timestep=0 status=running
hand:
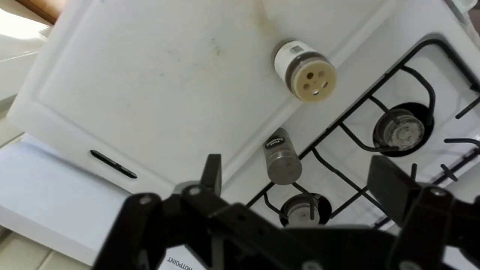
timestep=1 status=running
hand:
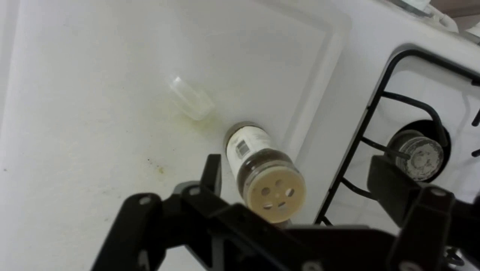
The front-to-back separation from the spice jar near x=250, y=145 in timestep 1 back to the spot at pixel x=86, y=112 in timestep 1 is 4.2 cm.
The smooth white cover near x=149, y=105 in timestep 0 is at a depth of 35.7 cm.
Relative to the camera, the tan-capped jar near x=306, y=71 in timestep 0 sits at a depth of 23.8 cm.
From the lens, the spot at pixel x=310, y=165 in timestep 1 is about 33.6 cm away.
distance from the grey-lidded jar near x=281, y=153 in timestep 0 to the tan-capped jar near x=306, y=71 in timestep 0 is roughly 13.9 cm
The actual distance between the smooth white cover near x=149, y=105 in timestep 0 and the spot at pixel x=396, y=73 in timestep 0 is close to 35.4 cm.
